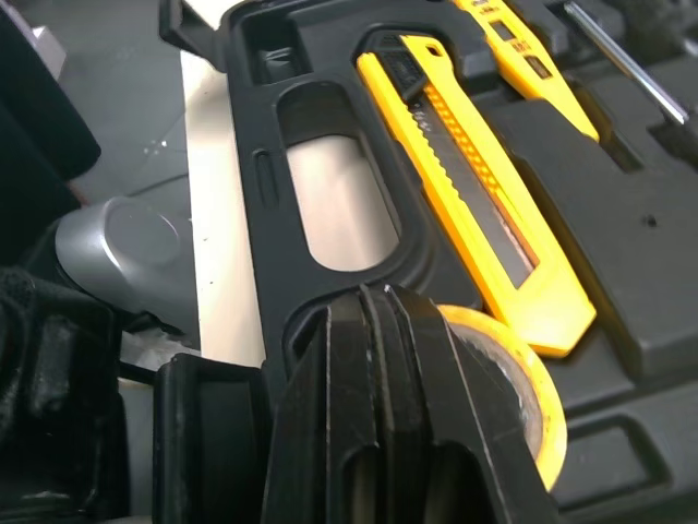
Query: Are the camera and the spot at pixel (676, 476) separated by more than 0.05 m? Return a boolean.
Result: true
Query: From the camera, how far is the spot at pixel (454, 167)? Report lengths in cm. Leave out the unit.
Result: 13.9
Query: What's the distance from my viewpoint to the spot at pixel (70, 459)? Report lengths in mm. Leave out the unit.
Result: 229
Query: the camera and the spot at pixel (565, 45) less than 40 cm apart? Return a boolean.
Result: true
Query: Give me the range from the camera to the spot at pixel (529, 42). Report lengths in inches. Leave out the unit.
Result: 6.5
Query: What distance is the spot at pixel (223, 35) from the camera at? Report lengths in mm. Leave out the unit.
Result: 183
